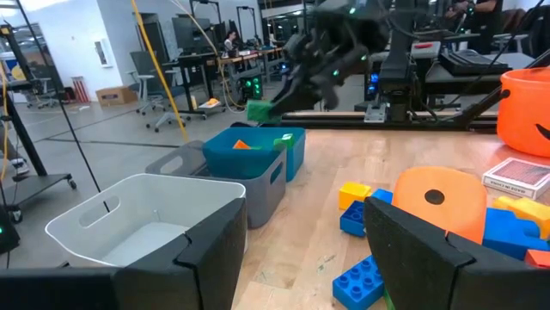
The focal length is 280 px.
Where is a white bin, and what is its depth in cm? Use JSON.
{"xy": [165, 202], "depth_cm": 40.6}
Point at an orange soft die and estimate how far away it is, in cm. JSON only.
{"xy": [440, 194], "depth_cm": 26.6}
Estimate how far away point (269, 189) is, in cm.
39.0
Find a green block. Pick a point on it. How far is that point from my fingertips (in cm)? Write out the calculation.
Where the fingertips would meet: pixel (303, 206), depth ≈ 11.0 cm
Green block: pixel (259, 107), depth ≈ 49.4 cm
Forward = object depth - fingertip depth = 49.4 - 11.0 = 38.4 cm
Right of the fingertips ≈ -4.2 cm
Down from the fingertips ≈ -10.8 cm
Total distance = √(forward² + right² + down²) = √(38.4² + (-4.2)² + (-10.8)²) = 40.1 cm
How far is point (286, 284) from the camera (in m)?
0.30
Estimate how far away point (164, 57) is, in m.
4.47
